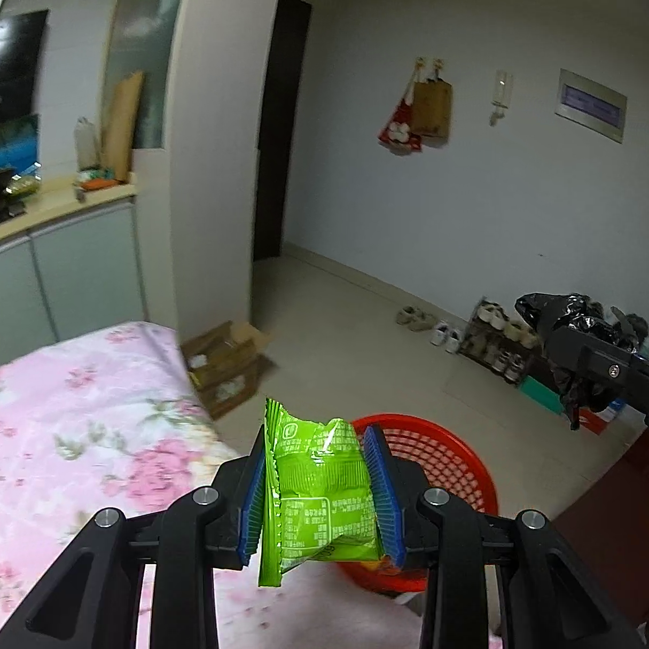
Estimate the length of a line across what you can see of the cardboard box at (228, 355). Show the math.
Actual size: about 29.0 cm
Endpoints: (215, 328), (249, 397)
Size in pixels = sqrt((249 - 215)^2 + (397 - 328)^2) = 77 px
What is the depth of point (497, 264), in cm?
156.8
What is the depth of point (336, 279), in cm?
223.8
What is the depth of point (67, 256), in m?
0.800
